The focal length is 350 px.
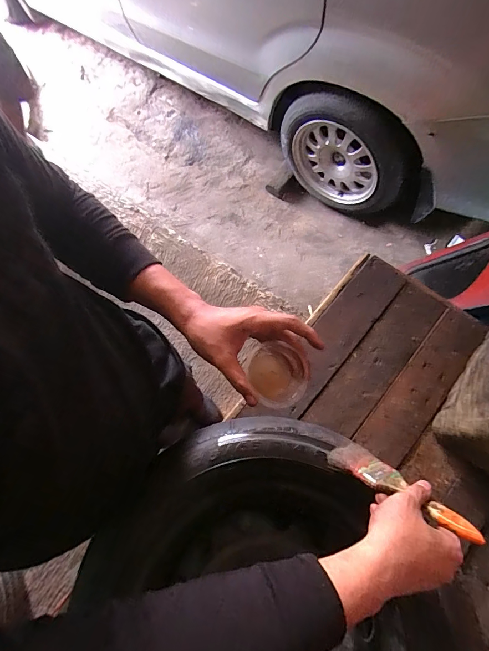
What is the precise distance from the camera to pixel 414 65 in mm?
931

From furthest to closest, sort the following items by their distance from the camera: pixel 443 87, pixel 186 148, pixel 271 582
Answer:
1. pixel 186 148
2. pixel 443 87
3. pixel 271 582

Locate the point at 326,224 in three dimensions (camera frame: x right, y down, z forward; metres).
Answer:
(0.384, -0.480, 1.622)

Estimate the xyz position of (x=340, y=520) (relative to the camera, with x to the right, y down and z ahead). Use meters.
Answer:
(0.129, 0.263, 0.487)

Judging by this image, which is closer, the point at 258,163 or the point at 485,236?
the point at 485,236

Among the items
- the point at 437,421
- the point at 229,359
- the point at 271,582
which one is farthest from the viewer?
the point at 437,421

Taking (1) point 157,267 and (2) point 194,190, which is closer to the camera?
(1) point 157,267

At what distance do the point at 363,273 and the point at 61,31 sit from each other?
2399mm

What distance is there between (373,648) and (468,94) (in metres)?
1.233

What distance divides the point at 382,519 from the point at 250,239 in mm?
1397

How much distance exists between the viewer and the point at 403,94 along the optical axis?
101.6 centimetres

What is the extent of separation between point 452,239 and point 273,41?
1.027 m

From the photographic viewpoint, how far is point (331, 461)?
48.6 centimetres

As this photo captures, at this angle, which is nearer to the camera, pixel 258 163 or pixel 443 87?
pixel 443 87

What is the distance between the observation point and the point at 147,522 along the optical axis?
507 millimetres

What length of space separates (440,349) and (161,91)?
6.256 feet

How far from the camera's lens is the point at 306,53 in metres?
1.060

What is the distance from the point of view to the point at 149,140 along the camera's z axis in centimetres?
173.7

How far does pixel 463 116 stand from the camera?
0.953m

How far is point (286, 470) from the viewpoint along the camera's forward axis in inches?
19.88

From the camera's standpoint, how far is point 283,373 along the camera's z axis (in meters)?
0.428

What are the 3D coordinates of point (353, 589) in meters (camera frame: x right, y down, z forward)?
(0.092, 0.220, 0.305)

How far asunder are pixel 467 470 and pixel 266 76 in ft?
4.446
